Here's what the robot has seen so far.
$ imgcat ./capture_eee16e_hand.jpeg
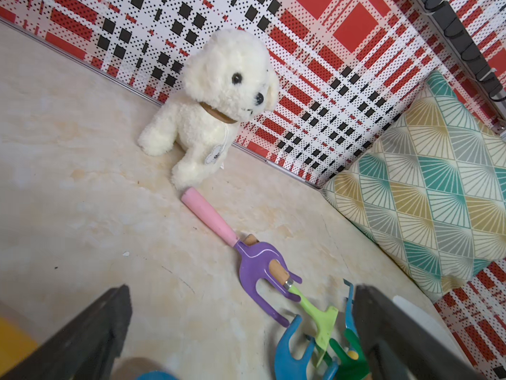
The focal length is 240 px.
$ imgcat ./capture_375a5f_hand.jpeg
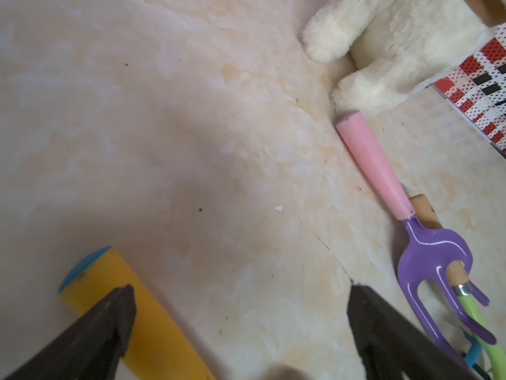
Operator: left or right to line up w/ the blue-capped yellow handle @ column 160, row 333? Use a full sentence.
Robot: Measured against the claw, the blue-capped yellow handle @ column 160, row 333 lies left.
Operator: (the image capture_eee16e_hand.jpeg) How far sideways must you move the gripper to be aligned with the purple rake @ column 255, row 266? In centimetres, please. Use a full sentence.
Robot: The side offset from the fingertips to the purple rake @ column 255, row 266 works out to 2.1 cm right.
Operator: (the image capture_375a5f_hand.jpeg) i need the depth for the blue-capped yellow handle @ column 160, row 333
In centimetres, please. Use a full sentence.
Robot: The range from the camera to the blue-capped yellow handle @ column 160, row 333 is 11.1 cm.
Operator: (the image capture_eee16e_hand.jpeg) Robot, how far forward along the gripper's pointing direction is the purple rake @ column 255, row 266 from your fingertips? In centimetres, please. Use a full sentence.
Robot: The fingertips would draw even with the purple rake @ column 255, row 266 after a forward move of 17.5 cm.
